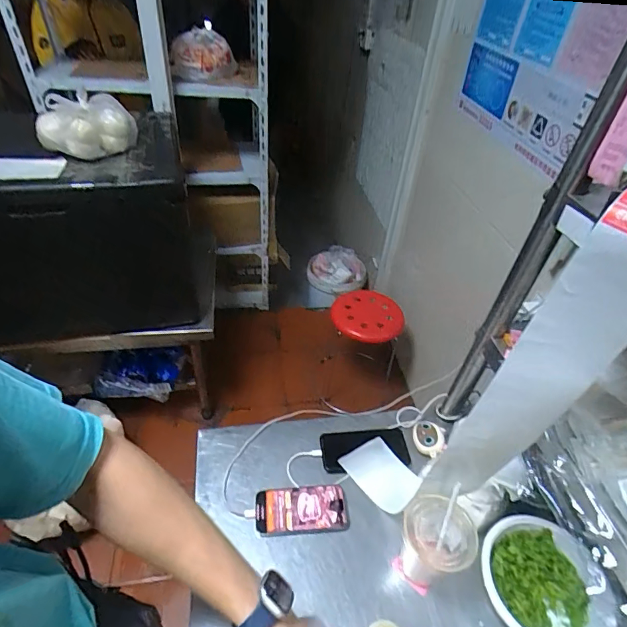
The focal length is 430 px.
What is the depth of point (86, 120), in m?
0.977
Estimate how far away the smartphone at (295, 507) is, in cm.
68.0
